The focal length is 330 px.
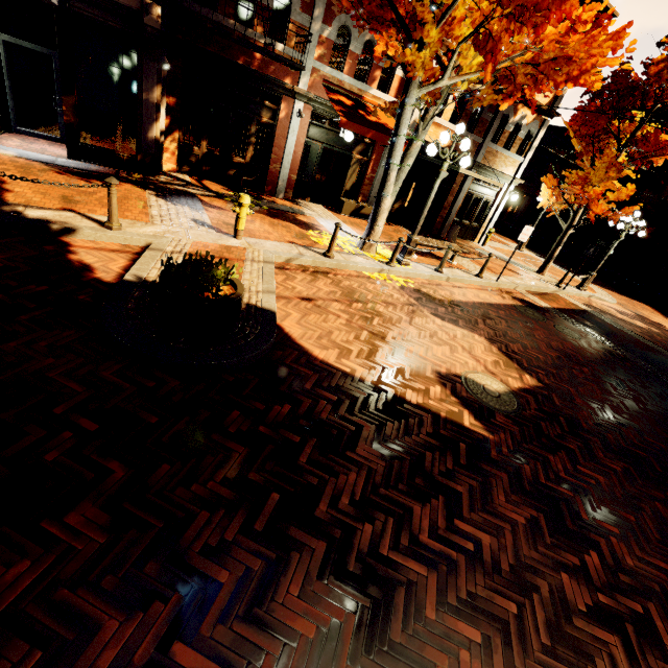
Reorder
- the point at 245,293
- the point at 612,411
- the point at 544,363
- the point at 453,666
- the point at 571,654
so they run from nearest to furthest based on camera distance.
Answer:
the point at 453,666 < the point at 571,654 < the point at 245,293 < the point at 612,411 < the point at 544,363

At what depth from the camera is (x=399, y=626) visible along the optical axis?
2.41 metres

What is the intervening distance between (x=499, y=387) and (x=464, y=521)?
9.98 ft

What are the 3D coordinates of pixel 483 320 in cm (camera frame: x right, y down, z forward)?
(376, -33, 839)

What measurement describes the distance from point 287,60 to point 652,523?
12.1 m

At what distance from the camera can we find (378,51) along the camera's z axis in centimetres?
839

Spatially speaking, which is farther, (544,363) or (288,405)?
(544,363)

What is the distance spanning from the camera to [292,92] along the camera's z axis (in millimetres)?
10719

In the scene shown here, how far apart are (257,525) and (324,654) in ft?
3.06

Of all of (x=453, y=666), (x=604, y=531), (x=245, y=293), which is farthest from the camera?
(x=245, y=293)

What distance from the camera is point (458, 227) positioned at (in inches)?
606

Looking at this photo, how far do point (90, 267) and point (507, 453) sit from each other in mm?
6494

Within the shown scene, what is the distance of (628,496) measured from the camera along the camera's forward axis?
4422 mm

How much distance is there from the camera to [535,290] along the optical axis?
513 inches

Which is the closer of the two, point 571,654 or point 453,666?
point 453,666

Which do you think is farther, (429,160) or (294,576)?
(429,160)

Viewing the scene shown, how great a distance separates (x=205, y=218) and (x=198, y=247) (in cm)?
184

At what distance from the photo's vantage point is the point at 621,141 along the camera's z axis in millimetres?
13539

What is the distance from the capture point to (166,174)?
400 inches

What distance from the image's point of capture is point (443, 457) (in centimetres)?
396

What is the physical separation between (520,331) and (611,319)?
7312 mm

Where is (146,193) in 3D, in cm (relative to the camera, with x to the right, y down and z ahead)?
(-457, -342, 815)

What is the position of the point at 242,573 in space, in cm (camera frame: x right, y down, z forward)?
(-65, 171, 239)
